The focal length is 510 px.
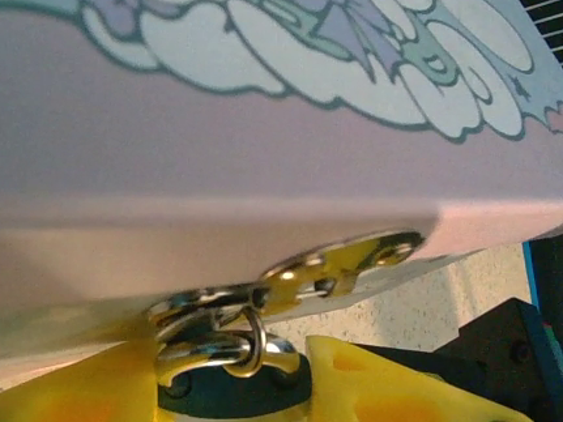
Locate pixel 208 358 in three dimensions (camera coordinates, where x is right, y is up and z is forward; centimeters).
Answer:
(-1.1, -2.1, 7.4)

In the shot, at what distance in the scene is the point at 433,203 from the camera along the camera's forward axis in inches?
2.45

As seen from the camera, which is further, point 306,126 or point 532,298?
point 532,298

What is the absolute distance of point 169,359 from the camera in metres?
0.075

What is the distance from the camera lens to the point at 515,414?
70 mm

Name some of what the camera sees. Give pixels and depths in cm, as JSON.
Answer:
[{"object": "tin", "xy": [203, 127], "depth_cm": 4.3}, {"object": "padlock", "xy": [226, 386], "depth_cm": 8.3}]

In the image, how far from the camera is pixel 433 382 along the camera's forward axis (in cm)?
7.6

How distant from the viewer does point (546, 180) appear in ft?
0.285

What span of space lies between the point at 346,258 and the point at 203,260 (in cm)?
2.3

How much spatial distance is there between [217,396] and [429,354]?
7.7 cm

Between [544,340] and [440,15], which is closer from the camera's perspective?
[440,15]

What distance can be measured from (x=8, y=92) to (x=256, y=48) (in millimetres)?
26

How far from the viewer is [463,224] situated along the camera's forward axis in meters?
0.071

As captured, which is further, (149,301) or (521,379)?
(521,379)

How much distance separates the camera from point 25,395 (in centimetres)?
6.7

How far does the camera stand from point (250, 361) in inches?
2.99

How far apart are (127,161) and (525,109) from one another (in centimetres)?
8.1

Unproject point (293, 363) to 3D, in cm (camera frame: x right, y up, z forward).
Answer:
(0.2, -2.5, 8.5)
